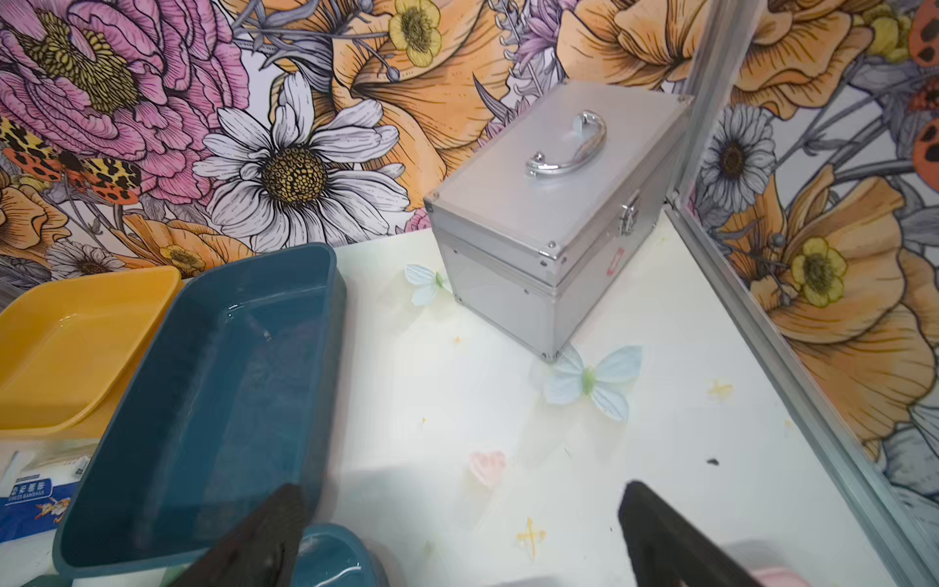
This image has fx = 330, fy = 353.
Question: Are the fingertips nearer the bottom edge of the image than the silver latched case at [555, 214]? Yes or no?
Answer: Yes.

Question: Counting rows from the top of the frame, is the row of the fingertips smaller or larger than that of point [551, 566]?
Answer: Smaller.

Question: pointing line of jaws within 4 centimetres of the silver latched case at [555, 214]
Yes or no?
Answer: No.

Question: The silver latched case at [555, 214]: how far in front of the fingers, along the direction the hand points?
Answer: ~0.224 metres.

